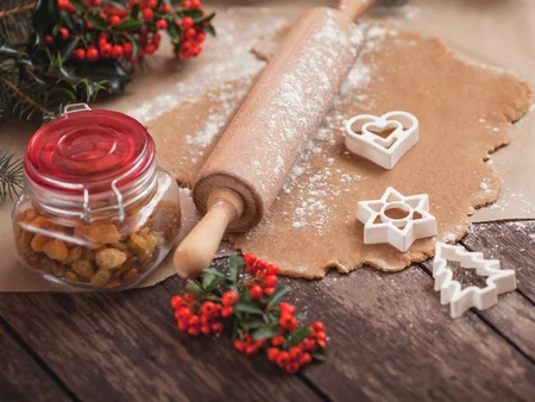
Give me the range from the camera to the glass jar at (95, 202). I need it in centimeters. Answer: 85.2 centimeters.
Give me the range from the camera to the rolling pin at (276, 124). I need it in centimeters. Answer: 96.9 centimeters.
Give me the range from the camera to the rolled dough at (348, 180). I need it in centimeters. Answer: 99.9 centimeters.
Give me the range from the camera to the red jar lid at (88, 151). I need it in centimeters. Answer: 86.2 centimeters.
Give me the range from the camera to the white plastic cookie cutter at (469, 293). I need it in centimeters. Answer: 88.6 centimeters.
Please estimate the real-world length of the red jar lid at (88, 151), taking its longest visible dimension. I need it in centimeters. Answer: 8.7 centimeters.
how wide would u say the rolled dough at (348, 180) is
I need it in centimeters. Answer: 26.7 centimeters.
